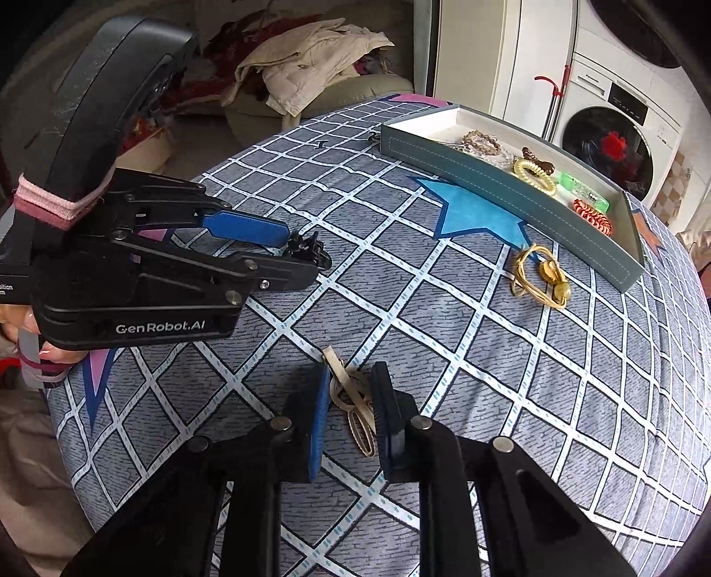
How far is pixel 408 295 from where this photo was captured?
15.5cm

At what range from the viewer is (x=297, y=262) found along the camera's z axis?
0.464 ft

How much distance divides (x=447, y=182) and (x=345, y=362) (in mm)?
198

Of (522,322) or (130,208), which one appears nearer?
(130,208)

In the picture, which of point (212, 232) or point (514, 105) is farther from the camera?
point (514, 105)

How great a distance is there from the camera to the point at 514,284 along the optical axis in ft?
0.51

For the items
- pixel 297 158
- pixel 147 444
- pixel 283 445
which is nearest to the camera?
pixel 283 445

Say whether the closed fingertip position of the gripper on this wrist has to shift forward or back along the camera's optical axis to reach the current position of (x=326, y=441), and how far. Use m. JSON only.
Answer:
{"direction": "back", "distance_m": 0.018}

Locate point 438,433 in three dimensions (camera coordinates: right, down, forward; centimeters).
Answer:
(2.7, 3.9, 7.2)

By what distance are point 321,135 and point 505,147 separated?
0.26 meters

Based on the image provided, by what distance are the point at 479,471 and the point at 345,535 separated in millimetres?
67

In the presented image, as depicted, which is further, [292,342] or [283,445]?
[292,342]

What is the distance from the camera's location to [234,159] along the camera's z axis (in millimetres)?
278

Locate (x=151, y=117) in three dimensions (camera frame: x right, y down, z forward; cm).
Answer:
(-140.2, -132.8, 122.4)

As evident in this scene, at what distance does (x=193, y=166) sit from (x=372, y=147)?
5.358ft

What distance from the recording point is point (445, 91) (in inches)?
32.42

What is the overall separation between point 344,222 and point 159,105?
174.54 inches

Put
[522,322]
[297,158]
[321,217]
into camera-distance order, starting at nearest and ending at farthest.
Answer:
[522,322], [321,217], [297,158]

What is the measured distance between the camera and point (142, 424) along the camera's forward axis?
11.0cm

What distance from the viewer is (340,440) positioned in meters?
0.11

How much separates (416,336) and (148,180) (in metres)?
0.19

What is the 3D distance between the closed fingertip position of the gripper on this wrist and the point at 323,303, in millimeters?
47

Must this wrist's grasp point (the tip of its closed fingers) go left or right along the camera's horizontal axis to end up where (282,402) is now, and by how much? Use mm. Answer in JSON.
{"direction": "left", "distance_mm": 32}

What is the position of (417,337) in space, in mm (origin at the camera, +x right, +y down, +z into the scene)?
(36, 18, 140)

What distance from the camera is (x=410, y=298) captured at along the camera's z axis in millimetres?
154

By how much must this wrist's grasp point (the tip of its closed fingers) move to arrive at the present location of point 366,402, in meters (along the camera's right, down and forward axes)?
(0.008, 0.009, -0.008)

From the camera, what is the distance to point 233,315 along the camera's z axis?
0.10 meters
